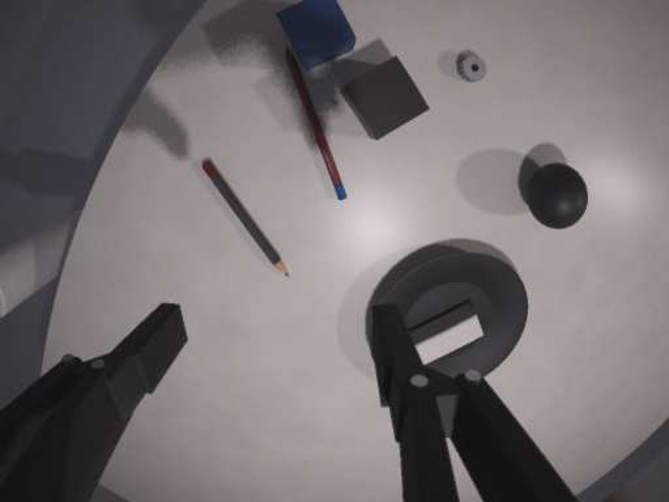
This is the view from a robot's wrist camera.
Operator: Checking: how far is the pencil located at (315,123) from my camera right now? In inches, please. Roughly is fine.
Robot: 10 in.
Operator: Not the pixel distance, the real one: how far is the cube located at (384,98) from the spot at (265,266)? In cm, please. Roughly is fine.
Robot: 17 cm.
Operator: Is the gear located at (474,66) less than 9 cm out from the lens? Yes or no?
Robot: No.
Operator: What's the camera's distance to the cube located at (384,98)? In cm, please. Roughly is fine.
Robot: 20 cm.
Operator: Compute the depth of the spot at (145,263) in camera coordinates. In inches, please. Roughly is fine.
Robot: 12 in.
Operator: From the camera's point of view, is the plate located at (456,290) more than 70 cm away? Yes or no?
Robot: No.
